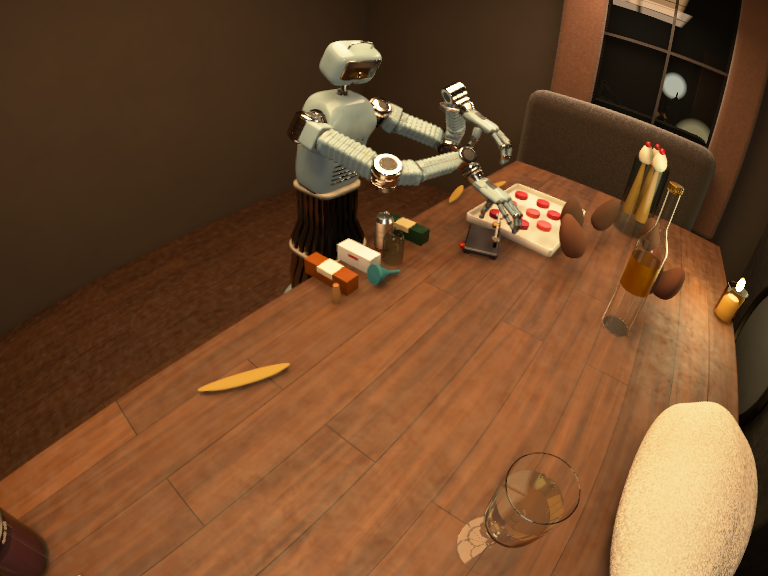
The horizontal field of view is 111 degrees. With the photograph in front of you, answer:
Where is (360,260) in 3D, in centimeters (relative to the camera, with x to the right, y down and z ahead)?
(-6.9, -8.1, 116.2)

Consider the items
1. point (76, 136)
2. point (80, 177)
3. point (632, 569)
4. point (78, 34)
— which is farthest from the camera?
point (80, 177)

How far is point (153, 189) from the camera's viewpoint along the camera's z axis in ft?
7.705

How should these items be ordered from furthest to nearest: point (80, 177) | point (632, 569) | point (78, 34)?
point (80, 177), point (78, 34), point (632, 569)

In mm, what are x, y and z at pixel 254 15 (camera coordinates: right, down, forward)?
(-938, -1975, 2283)

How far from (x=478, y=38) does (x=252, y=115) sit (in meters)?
1.870

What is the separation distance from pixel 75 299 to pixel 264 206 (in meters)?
1.669

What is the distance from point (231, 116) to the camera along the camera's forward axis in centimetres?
259.0

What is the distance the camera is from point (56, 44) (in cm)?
135.6

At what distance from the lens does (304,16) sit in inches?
102.59

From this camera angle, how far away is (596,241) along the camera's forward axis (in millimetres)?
1442

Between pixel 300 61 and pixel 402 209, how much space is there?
1513 mm

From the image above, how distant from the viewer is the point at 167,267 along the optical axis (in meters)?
2.380

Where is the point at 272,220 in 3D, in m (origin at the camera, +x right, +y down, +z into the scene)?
(-0.857, -0.519, 2.925)

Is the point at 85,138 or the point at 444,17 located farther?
the point at 444,17

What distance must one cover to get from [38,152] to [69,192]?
13.50 inches

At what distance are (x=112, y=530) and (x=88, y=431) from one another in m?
0.250

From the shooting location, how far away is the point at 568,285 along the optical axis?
1.184 m

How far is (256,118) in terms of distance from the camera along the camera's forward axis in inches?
109.22

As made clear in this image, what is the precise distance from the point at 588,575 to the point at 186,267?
260.1 cm

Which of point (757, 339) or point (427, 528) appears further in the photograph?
point (757, 339)

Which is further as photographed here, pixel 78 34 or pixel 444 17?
pixel 444 17

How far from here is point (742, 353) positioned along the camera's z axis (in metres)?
1.208
